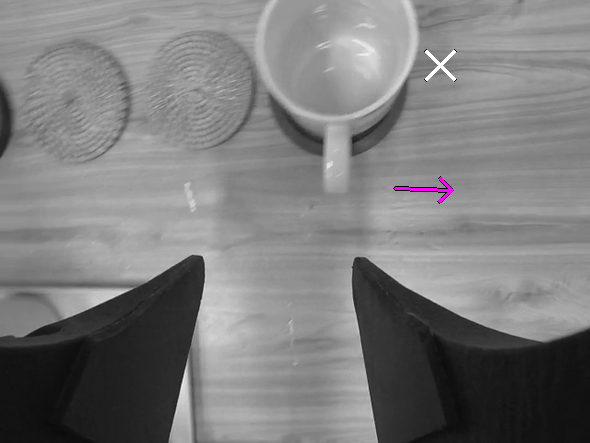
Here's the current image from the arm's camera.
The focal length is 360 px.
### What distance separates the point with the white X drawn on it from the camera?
It's roughly 27.9 centimeters from the lens.

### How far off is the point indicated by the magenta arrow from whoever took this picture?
Around 28.3 centimeters.

